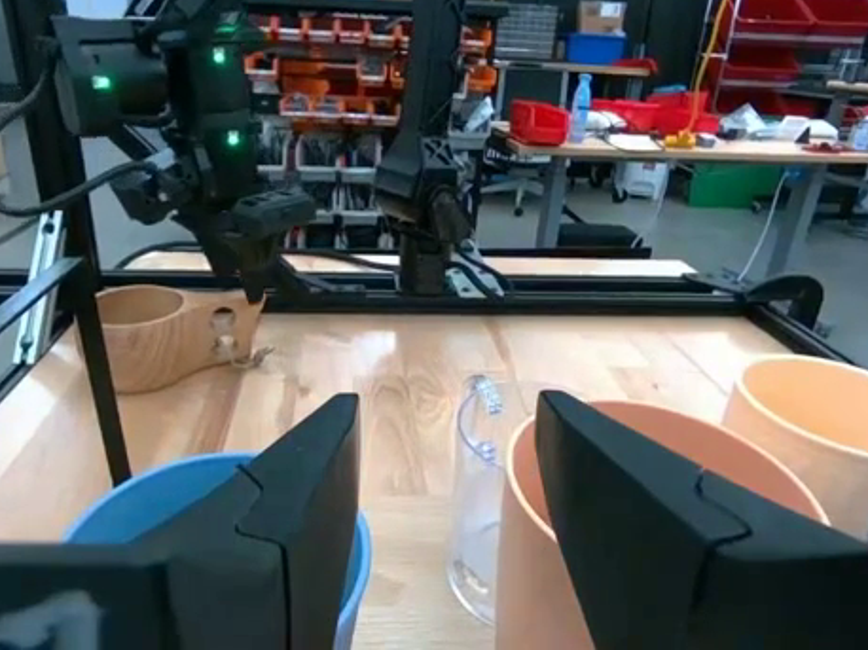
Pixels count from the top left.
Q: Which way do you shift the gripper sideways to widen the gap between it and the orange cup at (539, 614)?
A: Left.
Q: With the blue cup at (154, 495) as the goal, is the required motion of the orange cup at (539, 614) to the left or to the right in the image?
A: Left.
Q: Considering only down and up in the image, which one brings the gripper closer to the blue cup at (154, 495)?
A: Down.
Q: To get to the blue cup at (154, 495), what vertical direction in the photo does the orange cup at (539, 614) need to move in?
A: Up.
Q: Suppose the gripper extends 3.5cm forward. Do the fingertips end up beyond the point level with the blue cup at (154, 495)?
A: No.
